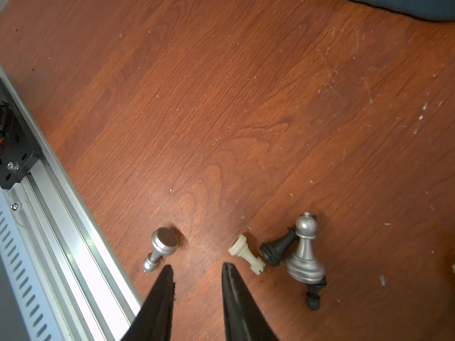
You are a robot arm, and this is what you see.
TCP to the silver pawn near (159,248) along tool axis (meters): 0.05
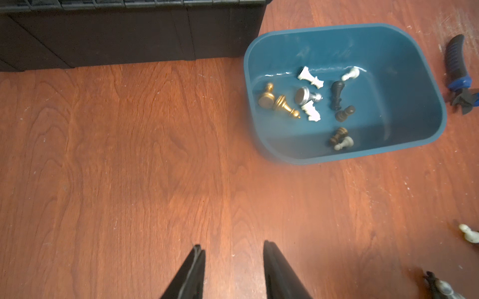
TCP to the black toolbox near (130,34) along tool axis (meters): 0.19
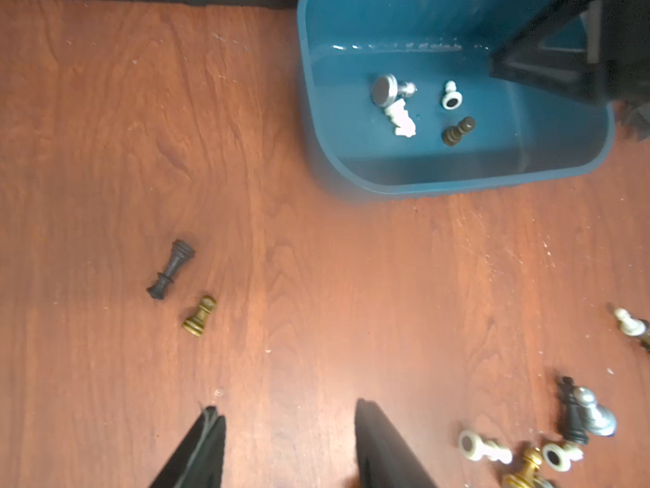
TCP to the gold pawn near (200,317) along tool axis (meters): 0.11
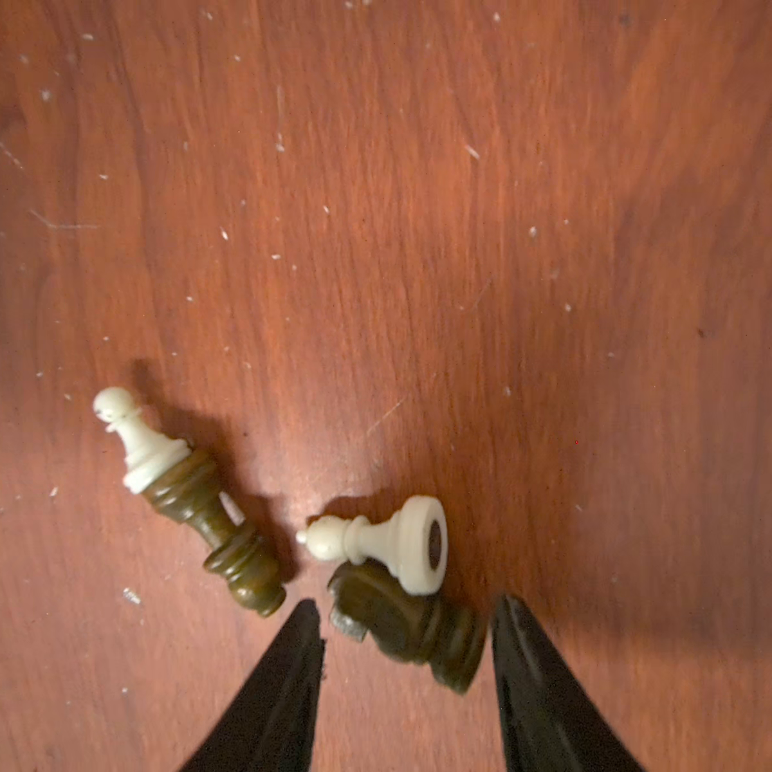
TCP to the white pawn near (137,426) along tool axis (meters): 0.03
